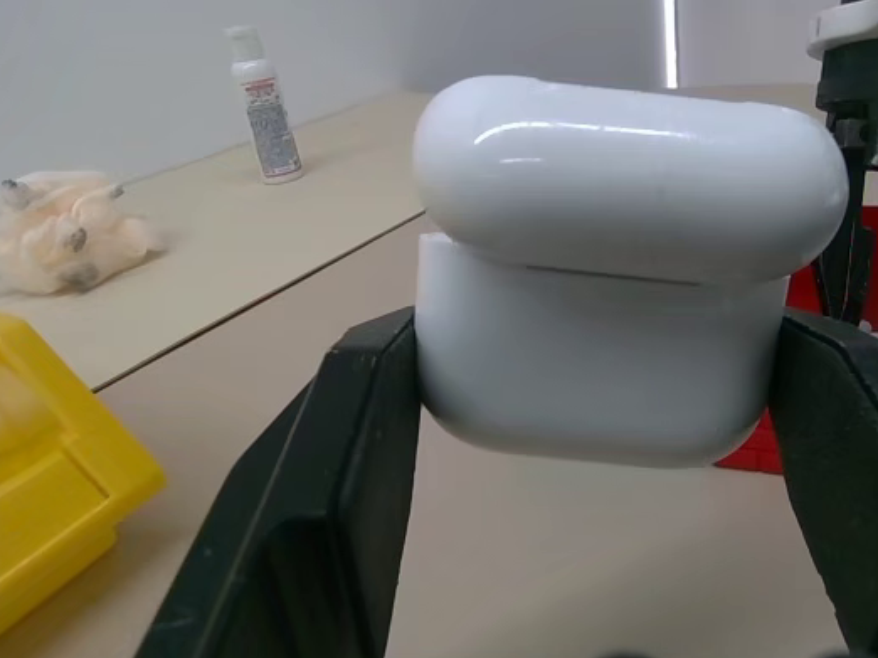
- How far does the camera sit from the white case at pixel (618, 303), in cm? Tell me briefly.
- In camera coordinates, the white case at pixel (618, 303) has a depth of 8.4 centimeters.
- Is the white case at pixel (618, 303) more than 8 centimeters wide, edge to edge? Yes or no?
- no
